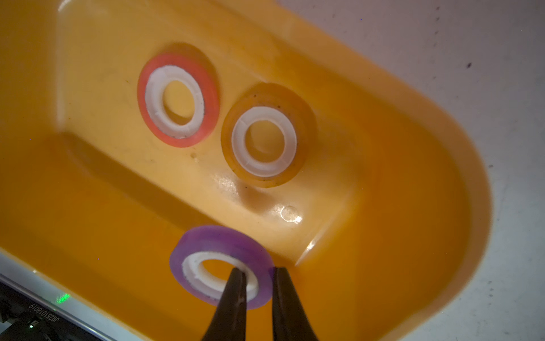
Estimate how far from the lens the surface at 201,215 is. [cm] The surface at 201,215 sits about 16 centimeters away.
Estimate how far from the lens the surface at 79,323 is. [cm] The surface at 79,323 sits about 27 centimeters away.
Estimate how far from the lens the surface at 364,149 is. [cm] The surface at 364,149 sits about 11 centimeters away.
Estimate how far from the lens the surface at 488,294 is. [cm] The surface at 488,294 sits about 13 centimeters away.
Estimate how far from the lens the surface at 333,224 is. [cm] The surface at 333,224 sits about 13 centimeters away.
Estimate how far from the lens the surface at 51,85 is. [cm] The surface at 51,85 sits about 14 centimeters away.
